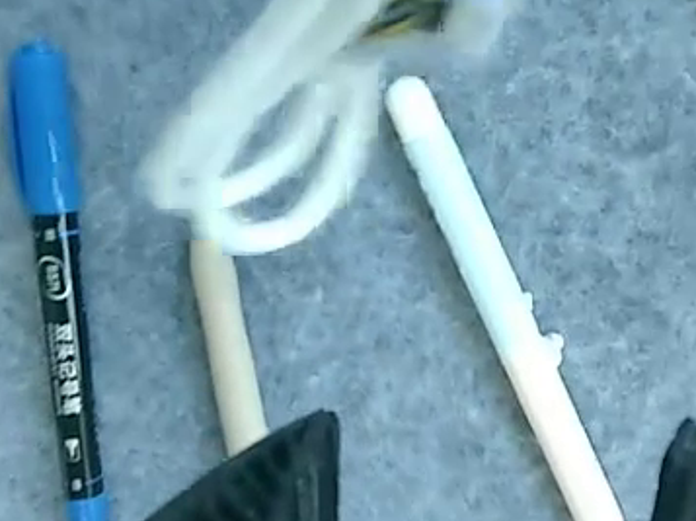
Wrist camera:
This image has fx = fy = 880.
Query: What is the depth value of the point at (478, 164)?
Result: roughly 0.218 meters
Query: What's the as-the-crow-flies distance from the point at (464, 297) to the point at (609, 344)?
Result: roughly 0.040 meters
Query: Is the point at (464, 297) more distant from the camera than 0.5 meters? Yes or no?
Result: no
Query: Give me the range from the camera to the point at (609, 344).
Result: roughly 0.225 meters
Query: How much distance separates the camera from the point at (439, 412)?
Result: roughly 0.230 meters
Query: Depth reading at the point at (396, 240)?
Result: roughly 0.223 meters
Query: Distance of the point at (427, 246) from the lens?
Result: roughly 0.223 meters
